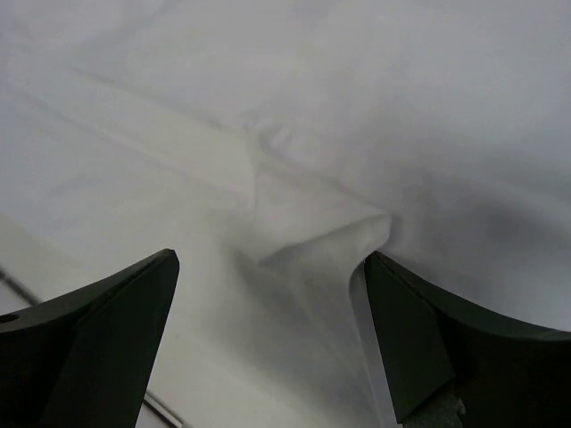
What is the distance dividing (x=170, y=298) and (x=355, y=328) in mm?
92

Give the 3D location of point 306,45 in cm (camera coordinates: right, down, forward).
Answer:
(0.9, -7.6, 15.2)

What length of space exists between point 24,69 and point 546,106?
0.975ft

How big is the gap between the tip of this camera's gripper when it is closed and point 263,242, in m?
0.04

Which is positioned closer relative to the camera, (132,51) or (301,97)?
(301,97)

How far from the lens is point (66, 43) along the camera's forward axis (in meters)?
0.21

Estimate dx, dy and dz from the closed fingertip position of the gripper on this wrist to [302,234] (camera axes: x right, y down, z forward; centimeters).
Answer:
(1.4, -0.9, 2.7)

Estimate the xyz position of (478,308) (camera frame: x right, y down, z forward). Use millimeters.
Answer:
(48, 22, 86)

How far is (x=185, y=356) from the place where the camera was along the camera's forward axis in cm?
23.6

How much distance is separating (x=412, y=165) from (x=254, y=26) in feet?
0.31

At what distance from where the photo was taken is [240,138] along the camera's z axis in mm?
177

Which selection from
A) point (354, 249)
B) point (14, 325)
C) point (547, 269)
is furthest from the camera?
point (354, 249)

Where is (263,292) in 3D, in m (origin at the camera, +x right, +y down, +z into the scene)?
(-0.012, 0.041, 0.195)

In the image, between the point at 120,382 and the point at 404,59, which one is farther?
the point at 404,59

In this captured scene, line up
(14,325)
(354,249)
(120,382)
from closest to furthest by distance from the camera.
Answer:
(14,325)
(120,382)
(354,249)

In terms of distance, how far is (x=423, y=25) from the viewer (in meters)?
0.13

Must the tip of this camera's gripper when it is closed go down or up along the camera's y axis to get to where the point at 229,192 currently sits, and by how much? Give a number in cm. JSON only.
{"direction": "up", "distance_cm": 3.1}

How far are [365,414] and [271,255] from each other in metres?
0.10

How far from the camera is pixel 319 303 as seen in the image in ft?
0.60

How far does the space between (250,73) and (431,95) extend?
8.3cm

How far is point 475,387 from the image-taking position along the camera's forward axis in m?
0.07

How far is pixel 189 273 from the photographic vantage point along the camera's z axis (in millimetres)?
215

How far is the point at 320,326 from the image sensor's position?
0.18 m

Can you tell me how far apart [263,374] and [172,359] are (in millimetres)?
74

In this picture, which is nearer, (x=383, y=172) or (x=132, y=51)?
(x=383, y=172)

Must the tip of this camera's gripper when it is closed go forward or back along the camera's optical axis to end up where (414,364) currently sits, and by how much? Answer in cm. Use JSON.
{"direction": "back", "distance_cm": 5.4}

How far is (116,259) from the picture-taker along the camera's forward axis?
241mm
